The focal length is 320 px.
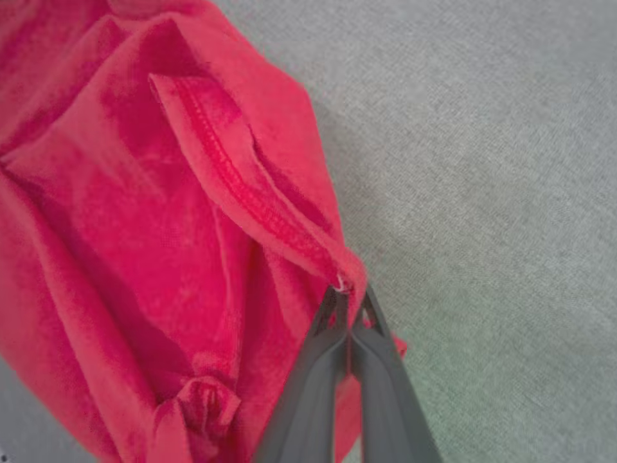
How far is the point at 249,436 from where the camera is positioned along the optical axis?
128 mm

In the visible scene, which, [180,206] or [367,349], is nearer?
[367,349]

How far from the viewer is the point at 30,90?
18.2 centimetres

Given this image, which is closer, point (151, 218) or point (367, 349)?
point (367, 349)

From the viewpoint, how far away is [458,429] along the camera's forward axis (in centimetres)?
13.2

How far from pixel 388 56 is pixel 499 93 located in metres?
0.065

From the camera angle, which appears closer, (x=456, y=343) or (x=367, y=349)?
(x=367, y=349)

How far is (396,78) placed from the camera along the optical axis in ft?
0.556

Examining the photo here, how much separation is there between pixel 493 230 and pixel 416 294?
0.163 ft

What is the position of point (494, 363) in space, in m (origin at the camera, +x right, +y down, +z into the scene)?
(0.084, 0.060, 0.135)

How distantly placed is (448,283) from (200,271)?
11.3 centimetres

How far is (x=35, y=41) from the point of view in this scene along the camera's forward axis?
0.622ft

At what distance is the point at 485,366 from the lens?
0.443 ft

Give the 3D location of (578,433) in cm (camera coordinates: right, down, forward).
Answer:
(11.9, 9.0, 12.5)

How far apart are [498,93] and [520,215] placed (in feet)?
0.230

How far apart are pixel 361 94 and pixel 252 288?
0.116m

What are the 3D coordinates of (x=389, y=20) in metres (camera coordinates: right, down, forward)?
(0.047, -0.124, 0.180)

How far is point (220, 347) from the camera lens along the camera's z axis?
13.5cm

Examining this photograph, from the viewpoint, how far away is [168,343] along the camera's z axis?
141 mm

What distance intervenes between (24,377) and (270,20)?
0.216 metres

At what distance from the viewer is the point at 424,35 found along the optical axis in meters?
0.176
